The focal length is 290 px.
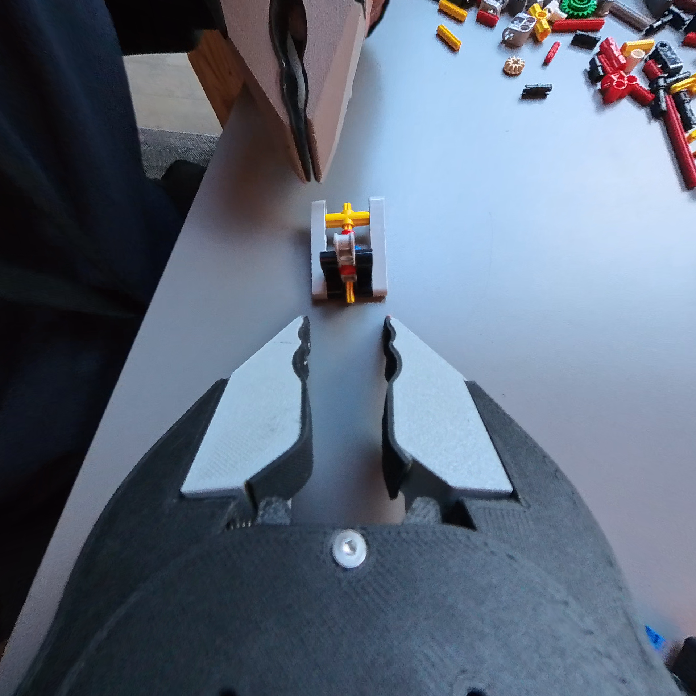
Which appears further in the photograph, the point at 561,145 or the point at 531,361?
the point at 561,145

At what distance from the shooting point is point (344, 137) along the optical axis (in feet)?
0.621

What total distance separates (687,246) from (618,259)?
36mm

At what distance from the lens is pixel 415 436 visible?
2.94 inches

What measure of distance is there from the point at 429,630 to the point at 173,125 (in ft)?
5.224

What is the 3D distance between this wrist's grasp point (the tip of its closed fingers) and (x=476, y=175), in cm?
12.1

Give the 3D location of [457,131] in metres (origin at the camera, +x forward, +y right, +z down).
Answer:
(0.185, 0.069, -0.137)

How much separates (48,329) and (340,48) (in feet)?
0.682

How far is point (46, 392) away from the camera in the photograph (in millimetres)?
170

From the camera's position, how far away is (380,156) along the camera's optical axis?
0.184 metres

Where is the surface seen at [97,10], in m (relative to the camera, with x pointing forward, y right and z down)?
(0.152, -0.130, -0.176)

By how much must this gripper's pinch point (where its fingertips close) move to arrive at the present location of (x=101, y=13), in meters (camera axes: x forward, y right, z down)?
(0.001, -0.130, -0.162)

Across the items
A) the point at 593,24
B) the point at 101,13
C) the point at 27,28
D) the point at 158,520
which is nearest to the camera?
the point at 158,520

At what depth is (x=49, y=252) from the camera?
0.458 ft

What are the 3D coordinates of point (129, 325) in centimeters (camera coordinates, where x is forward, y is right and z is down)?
(19.3, -14.4, -1.5)

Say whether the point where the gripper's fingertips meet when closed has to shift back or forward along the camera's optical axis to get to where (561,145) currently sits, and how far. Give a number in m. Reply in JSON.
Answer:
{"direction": "forward", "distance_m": 0.025}

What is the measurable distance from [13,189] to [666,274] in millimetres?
310

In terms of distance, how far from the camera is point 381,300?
0.160m

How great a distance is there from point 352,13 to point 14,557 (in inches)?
16.13

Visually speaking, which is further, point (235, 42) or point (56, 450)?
point (56, 450)

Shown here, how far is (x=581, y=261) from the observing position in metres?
0.158

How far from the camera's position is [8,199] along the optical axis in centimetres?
12.3

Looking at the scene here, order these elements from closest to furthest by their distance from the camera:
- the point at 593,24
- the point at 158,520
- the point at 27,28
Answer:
the point at 158,520 → the point at 27,28 → the point at 593,24

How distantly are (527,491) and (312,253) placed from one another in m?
0.138

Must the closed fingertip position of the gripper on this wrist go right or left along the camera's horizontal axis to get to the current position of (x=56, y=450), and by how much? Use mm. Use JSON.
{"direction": "left", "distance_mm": 182}

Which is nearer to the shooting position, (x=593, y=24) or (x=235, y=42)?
(x=235, y=42)

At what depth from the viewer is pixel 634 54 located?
0.598 ft
